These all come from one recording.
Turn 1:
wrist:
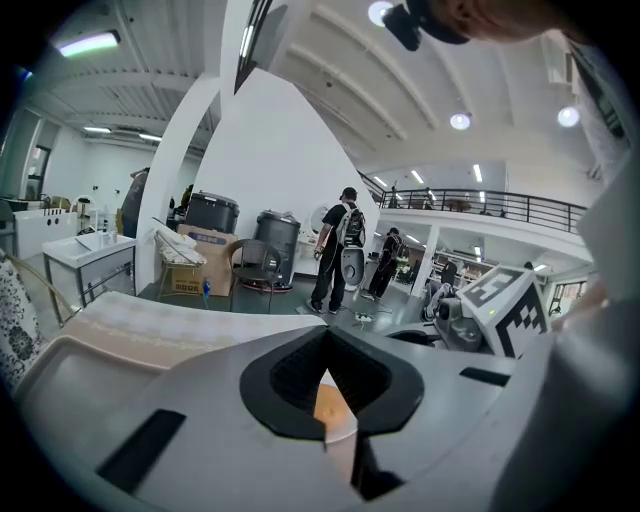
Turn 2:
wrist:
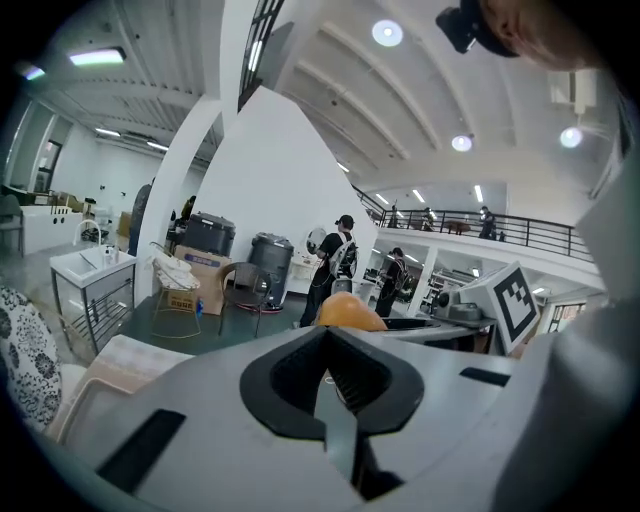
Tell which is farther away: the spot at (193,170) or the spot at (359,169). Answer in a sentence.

As for the spot at (193,170) and the spot at (359,169), the farther away is the spot at (359,169).

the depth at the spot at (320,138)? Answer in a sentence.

In this image, the depth of the spot at (320,138) is roughly 2.52m.

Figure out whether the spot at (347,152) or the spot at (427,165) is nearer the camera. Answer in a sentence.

In the depth comparison of the spot at (427,165) and the spot at (347,152), the closer one is the spot at (427,165).

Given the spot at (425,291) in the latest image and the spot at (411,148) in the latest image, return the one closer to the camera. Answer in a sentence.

Between the spot at (425,291) in the latest image and the spot at (411,148) in the latest image, the one closer to the camera is the spot at (425,291) in the latest image.

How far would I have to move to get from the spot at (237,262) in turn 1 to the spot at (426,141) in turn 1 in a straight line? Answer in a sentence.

The actual distance between the spot at (237,262) in turn 1 and the spot at (426,141) in turn 1 is close to 7.25m.

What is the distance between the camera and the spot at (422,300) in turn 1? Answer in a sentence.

From the lens, the spot at (422,300) in turn 1 is about 3.78m away.

